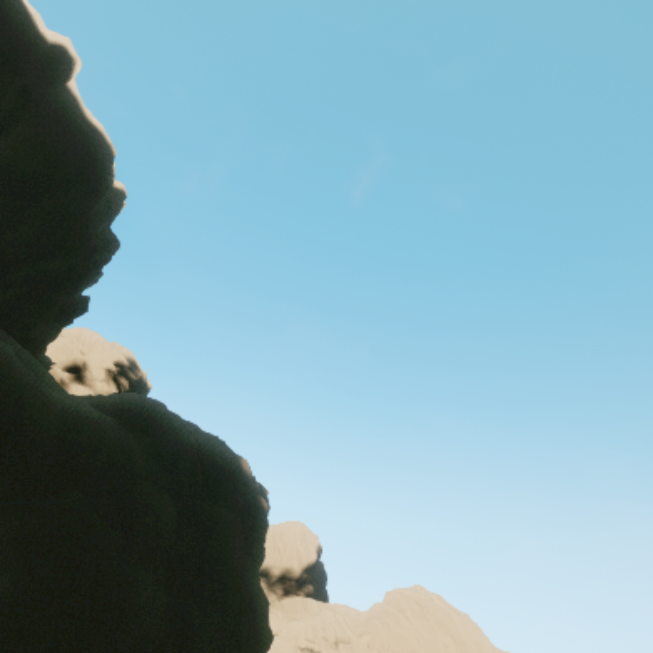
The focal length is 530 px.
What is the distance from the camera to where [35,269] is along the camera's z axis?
31.5m

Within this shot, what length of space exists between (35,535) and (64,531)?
0.95m

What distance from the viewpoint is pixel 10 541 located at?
18439mm

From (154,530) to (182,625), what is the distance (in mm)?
3335

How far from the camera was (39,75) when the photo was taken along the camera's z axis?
28459 millimetres

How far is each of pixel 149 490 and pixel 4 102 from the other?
73.4 feet

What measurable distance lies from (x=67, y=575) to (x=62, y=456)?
5.61 m

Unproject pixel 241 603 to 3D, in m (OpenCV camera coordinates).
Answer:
(-3.65, 10.84, 22.58)

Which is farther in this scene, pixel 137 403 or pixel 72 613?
pixel 137 403

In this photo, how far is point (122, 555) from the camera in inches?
762

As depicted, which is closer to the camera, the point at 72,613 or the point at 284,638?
the point at 72,613

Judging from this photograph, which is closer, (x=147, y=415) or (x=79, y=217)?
(x=147, y=415)

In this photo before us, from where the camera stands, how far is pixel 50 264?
32519 millimetres

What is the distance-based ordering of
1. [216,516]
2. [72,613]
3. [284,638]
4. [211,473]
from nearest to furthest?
[72,613] < [216,516] < [211,473] < [284,638]

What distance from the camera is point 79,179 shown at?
108 ft

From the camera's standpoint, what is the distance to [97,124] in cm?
3363

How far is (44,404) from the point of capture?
23.2m

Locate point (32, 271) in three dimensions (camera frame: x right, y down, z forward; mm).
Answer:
(-18726, -3496, 31268)

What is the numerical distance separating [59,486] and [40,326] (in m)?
16.3

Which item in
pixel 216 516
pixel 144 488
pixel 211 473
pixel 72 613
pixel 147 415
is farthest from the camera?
pixel 147 415

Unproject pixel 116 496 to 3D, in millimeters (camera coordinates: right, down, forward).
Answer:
(-8669, 6780, 21600)

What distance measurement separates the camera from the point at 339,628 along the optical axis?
250 ft

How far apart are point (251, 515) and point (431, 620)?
195ft
